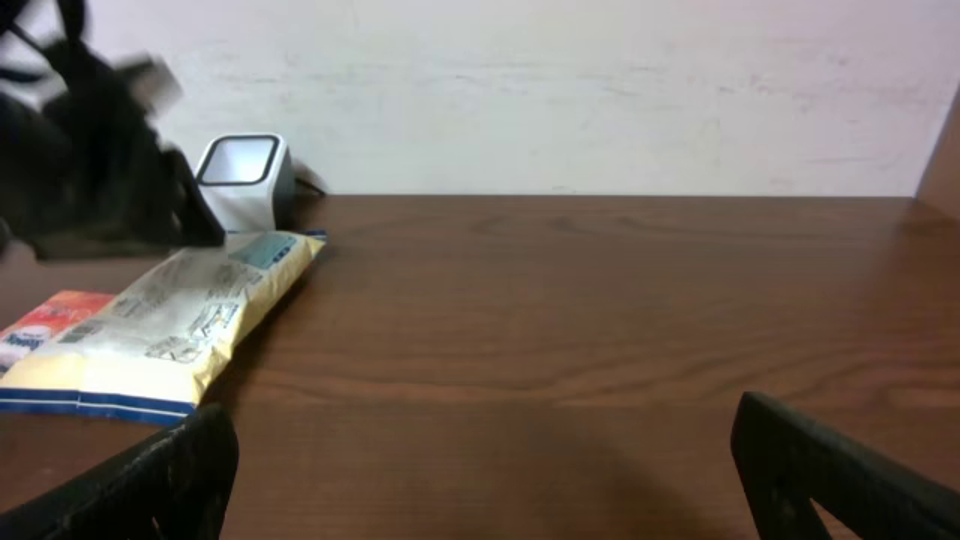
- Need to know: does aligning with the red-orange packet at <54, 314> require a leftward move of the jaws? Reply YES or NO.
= YES
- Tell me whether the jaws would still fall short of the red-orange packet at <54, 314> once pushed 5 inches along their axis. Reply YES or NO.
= YES
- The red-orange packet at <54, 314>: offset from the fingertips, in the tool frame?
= 12.1 inches to the left, 4.1 inches down and 9.1 inches forward
